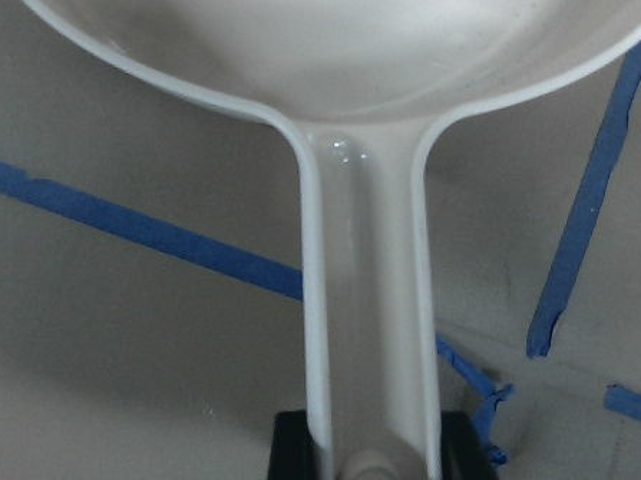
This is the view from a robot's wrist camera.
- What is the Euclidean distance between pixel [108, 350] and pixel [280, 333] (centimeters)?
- Roughly 5.8 cm in a straight line.
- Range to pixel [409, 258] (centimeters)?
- It's roughly 15.3 cm from the lens.
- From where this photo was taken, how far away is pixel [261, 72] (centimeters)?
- About 21.8 cm from the camera.
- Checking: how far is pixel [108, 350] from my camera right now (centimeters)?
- About 22.5 cm.
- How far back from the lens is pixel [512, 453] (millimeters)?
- Its depth is about 236 mm.
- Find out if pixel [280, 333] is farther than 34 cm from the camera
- No.
